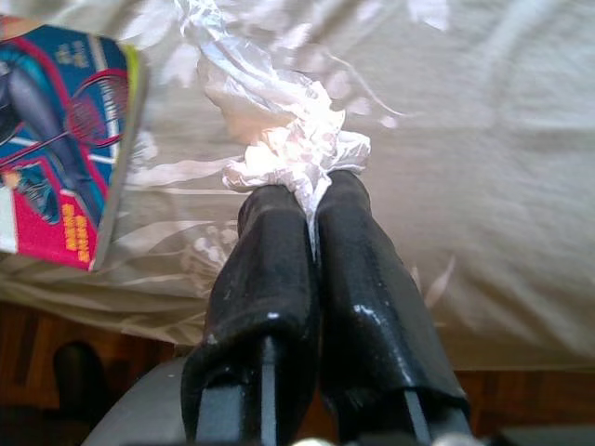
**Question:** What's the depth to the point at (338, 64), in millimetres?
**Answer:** Maybe 249 mm.

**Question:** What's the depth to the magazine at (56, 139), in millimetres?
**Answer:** Maybe 232 mm.

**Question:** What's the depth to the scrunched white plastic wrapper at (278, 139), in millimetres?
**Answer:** Maybe 95 mm.

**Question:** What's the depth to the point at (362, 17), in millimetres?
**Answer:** Maybe 250 mm.

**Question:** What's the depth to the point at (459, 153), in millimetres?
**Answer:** Maybe 246 mm.

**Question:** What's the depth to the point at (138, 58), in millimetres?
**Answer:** Maybe 246 mm.

